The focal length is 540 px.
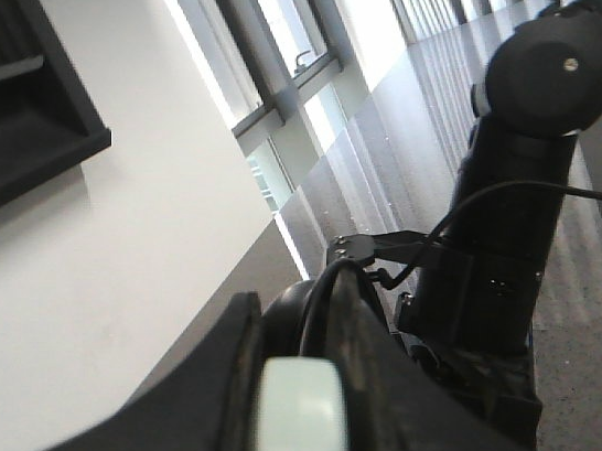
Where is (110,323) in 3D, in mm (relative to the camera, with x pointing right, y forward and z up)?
(-255, 734, -131)

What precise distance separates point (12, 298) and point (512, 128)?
1.864ft

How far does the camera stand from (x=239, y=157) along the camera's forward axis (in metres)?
1.106

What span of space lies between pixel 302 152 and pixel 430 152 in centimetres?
100.1

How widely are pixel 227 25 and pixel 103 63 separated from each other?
4.008 ft

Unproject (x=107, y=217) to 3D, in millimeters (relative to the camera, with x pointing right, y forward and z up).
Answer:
(-272, 765, 11)

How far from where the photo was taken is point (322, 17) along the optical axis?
269.2 centimetres

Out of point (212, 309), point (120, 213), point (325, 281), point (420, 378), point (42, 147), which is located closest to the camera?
point (420, 378)

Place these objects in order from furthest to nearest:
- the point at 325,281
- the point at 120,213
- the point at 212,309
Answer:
1. the point at 212,309
2. the point at 120,213
3. the point at 325,281

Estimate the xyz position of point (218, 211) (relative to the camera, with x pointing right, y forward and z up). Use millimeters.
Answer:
(-152, 1002, 27)

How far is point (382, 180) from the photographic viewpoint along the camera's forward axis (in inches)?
44.20

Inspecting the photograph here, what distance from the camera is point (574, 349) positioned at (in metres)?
0.499

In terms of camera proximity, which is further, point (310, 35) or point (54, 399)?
point (310, 35)

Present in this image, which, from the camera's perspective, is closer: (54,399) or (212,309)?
(54,399)

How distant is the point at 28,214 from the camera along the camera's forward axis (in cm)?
65.7

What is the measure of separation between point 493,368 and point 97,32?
0.784 meters

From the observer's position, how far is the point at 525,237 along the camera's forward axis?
0.914 feet

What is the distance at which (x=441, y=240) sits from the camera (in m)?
0.302

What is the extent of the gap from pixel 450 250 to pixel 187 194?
2.312 ft

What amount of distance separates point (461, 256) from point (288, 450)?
0.731 feet

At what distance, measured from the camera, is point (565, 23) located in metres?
0.258

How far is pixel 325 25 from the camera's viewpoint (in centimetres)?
270.6

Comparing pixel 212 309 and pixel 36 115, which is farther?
pixel 212 309
